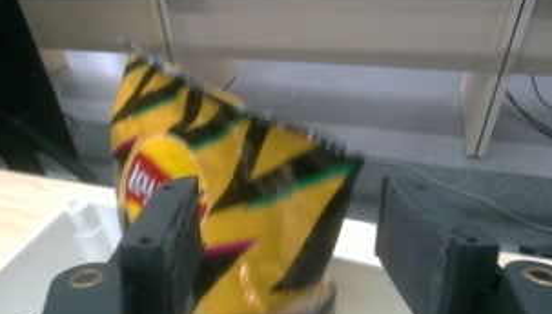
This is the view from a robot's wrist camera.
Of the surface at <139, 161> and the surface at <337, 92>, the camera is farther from the surface at <337, 92>.
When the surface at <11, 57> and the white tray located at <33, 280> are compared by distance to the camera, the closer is the white tray located at <33, 280>.
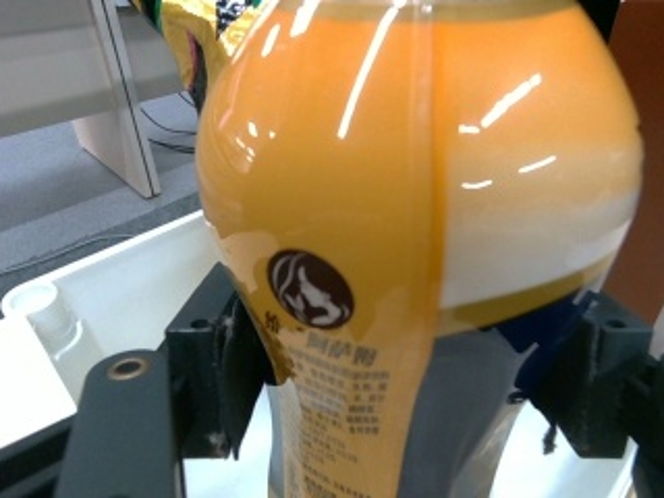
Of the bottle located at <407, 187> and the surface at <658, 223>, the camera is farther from the surface at <658, 223>.
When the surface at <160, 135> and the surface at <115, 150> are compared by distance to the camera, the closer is the surface at <115, 150>.
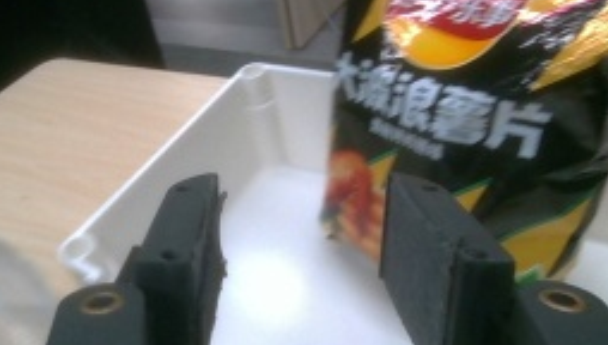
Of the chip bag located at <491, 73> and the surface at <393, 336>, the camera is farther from the surface at <393, 336>.
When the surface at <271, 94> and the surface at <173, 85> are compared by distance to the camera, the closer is the surface at <271, 94>.
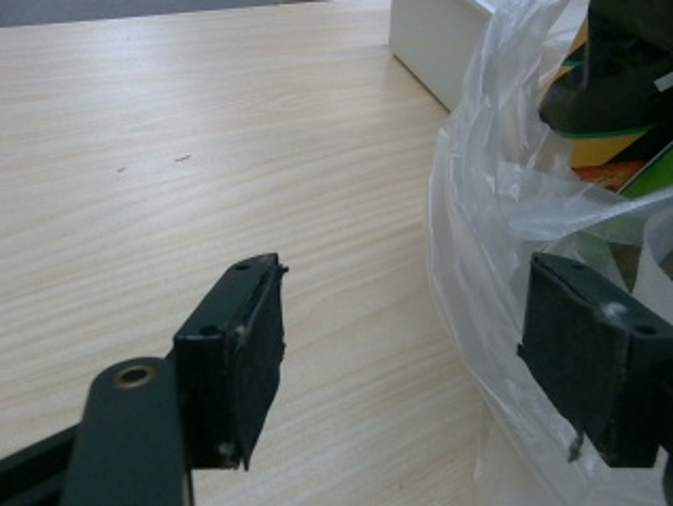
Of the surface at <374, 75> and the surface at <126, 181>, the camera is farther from the surface at <374, 75>.
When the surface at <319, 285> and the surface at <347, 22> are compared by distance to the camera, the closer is the surface at <319, 285>.
